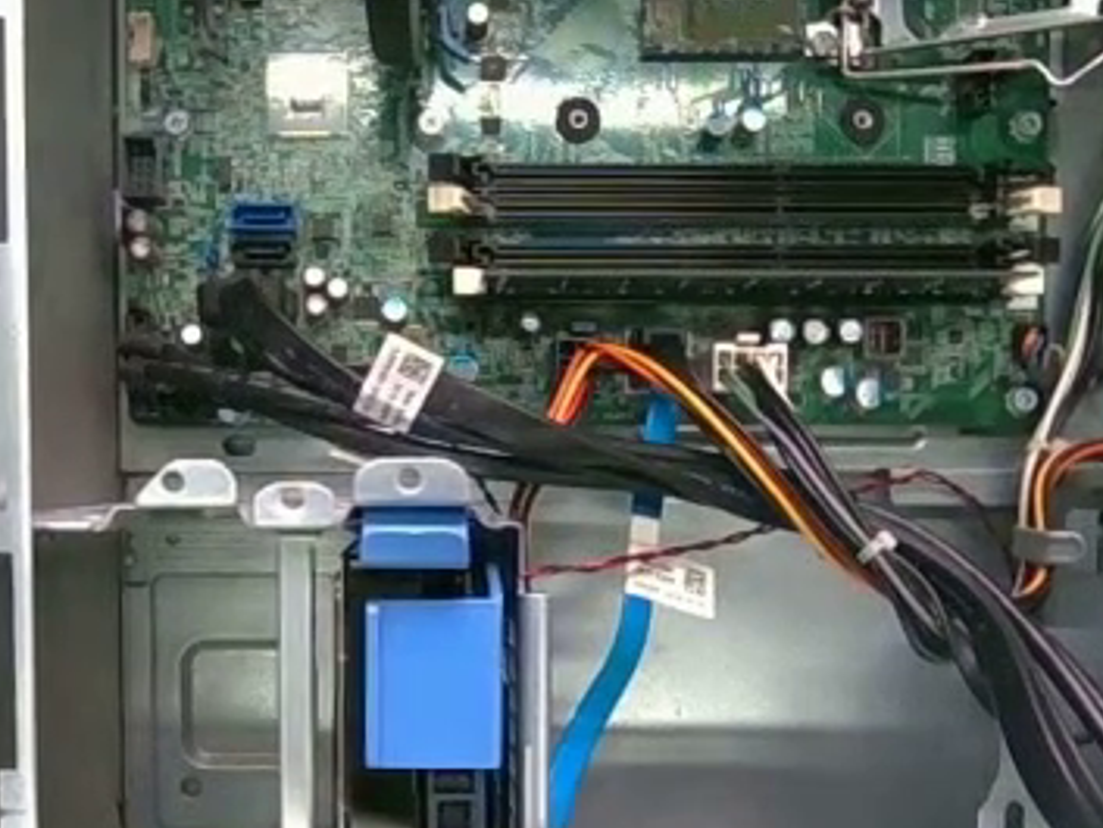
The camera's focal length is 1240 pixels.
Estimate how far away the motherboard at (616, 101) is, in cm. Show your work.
Real size ≈ 24.7 cm
Edges: (123, 101), (1051, 101)
Size in pixels = 1051 − 123 = 928 px
Distance from the camera = focal length × real size ÷ size in pixels = 1240 × 24.7 ÷ 928 = 33.0 cm
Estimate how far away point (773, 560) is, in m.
0.352
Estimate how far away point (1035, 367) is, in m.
0.324
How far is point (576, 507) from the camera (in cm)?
29.0
